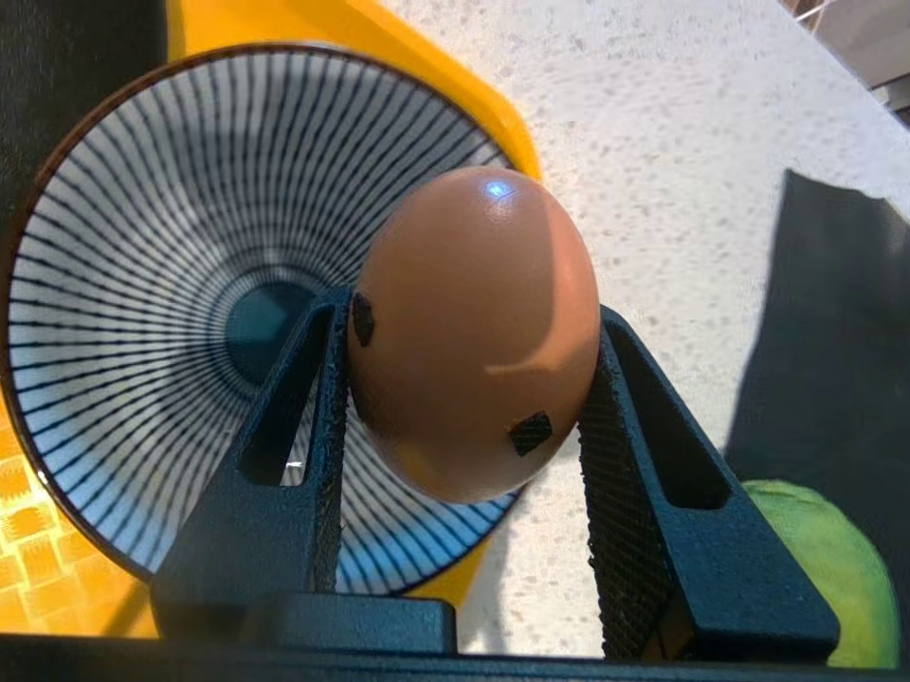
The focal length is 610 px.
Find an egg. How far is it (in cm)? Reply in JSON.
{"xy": [475, 301], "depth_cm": 9.0}
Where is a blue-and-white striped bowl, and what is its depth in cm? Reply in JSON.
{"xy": [227, 181], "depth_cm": 14.2}
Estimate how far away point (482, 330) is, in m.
0.090
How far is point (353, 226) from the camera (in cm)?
16.1
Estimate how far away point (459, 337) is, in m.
0.090
